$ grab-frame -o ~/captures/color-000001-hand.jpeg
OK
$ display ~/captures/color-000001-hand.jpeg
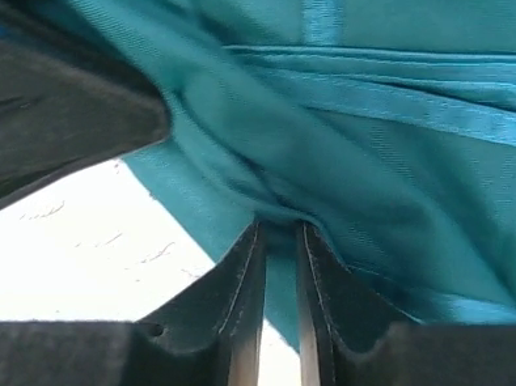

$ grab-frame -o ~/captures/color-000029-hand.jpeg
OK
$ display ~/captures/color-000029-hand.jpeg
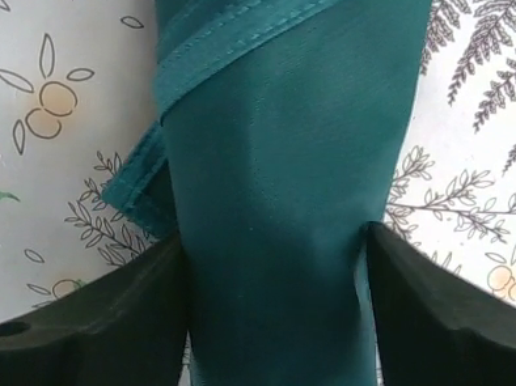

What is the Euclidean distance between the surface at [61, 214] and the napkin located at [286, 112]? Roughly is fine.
8 cm.

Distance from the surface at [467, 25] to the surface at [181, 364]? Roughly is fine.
12 cm.

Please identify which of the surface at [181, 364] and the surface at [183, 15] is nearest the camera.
The surface at [183, 15].

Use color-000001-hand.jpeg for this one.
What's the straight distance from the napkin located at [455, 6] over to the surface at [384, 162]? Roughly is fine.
4 cm.

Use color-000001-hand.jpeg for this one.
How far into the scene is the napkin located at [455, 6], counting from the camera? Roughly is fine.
12 cm.

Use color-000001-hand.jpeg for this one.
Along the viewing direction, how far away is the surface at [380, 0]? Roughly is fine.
12 cm.

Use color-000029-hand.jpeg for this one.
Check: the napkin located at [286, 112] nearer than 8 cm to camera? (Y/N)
N.

